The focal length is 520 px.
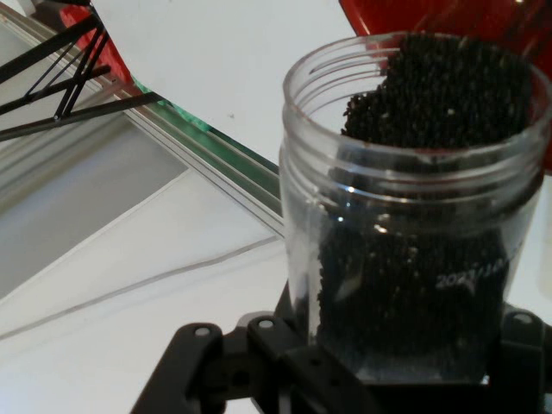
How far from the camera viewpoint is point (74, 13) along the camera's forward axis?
3.413 feet

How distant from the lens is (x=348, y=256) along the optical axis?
0.120 m

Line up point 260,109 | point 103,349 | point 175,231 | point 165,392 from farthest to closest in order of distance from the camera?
point 175,231 > point 103,349 > point 260,109 > point 165,392

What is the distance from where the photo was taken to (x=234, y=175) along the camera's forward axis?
739 mm

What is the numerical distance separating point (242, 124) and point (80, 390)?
39.6 cm

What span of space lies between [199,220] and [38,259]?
11.18 inches

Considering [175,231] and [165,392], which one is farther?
[175,231]

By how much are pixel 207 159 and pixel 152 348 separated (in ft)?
0.939

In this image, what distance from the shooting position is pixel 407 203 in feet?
0.361

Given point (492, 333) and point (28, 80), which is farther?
point (28, 80)

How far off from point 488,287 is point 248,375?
0.062 meters

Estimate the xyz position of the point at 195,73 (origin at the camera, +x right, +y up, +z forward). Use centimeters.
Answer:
(-8.5, 14.1, 55.0)

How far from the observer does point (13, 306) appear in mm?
796

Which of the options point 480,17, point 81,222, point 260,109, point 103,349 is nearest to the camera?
point 480,17

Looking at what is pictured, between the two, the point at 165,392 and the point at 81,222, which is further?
the point at 81,222

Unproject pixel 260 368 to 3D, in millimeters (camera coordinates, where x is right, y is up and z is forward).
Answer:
(-4, -40, 130)

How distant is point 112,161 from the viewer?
100.2cm

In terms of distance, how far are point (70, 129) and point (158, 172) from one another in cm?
25.3

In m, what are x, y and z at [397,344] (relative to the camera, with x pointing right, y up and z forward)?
(0.029, -0.033, 0.126)

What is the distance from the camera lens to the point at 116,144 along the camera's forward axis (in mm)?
1044

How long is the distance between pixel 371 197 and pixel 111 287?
2.332 feet

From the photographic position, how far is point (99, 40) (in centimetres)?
85.1

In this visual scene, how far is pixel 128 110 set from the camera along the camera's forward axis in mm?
1016
